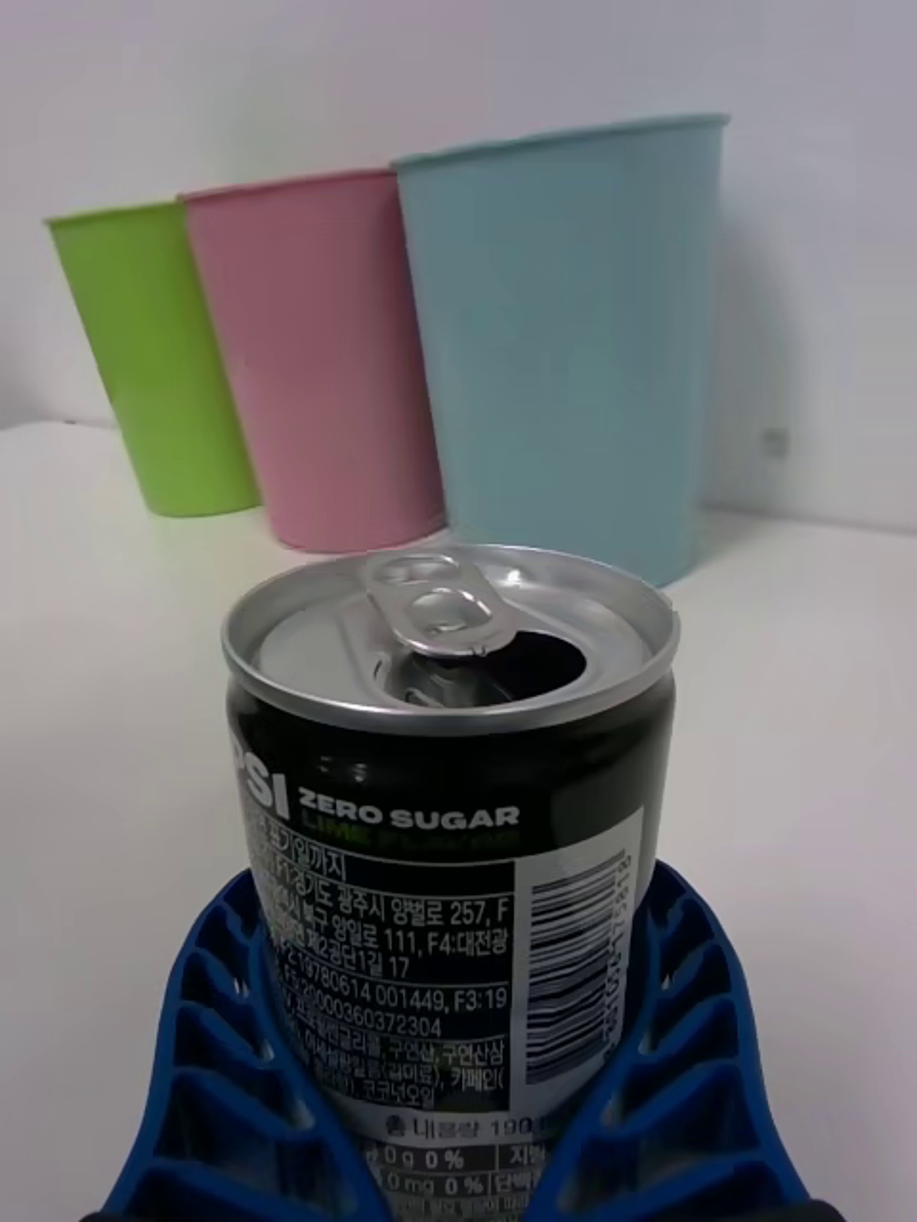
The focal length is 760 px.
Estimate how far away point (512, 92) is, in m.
0.461
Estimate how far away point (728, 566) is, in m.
0.437
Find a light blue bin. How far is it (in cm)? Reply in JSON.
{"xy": [564, 329], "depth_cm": 34.8}
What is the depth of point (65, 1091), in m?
0.206
